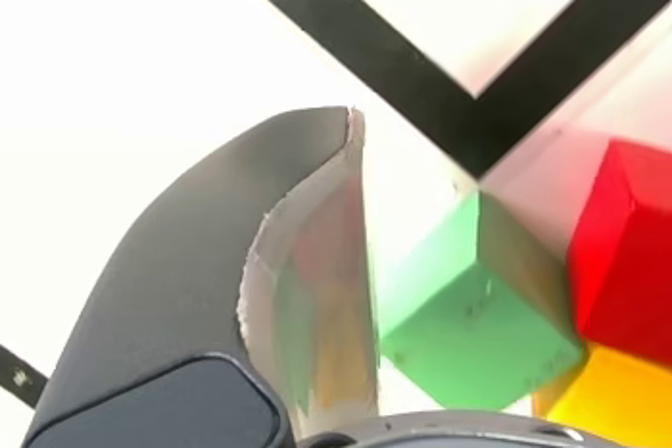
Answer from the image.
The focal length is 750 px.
<question>To pick up the green cube at (x=475, y=323), how wide is it across, in inches? Number only.</question>
<answer>2.0</answer>
